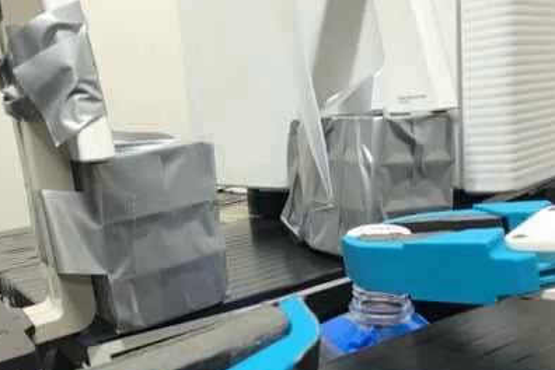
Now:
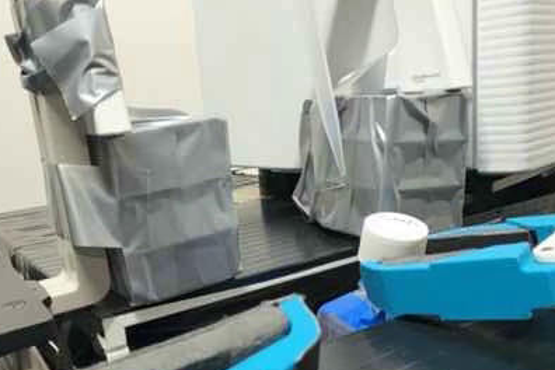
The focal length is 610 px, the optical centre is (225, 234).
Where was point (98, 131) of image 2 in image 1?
[82, 157]
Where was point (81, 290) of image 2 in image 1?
[66, 318]
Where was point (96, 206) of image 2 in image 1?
[80, 233]
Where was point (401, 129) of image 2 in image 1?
[388, 151]
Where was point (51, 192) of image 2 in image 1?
[35, 218]
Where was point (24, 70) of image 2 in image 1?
[6, 96]
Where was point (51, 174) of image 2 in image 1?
[34, 200]
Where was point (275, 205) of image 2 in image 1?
[264, 224]
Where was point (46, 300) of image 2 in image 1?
[30, 330]
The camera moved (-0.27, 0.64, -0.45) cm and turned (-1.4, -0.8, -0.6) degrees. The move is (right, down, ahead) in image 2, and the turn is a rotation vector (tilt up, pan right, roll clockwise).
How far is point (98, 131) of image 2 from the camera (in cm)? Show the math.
Same point in image 1: (82, 157)
Lens distortion: small
Corrected for the turn = (82, 157) rotated by (1.4, 0.8, 0.6) degrees = (91, 141)
Parallax in y = 141 - 131 = 10 px
Pixels from centre = 141 - 234 = -93 px
Depth = (focal length × move down - pixels from centre × move ahead) / parallax = (610 × 0.64 - (-93) × (-0.45)) / 10 = (390.4 - 41.85) / 10 = 348.55 / 10 = 34.9 cm
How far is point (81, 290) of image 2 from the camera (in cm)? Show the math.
Same point in image 1: (66, 318)
Lens distortion: small
Corrected for the turn = (66, 318) rotated by (1.4, 0.8, 0.6) degrees = (75, 301)
Parallax in y = 301 - 290 = 11 px
Pixels from centre = 301 - 234 = 67 px
Depth = (focal length × move down - pixels from centre × move ahead) / parallax = (610 × 0.64 - 67 × (-0.45)) / 11 = (390.4 - (-30.15)) / 11 = 420.55 / 11 = 38.2 cm
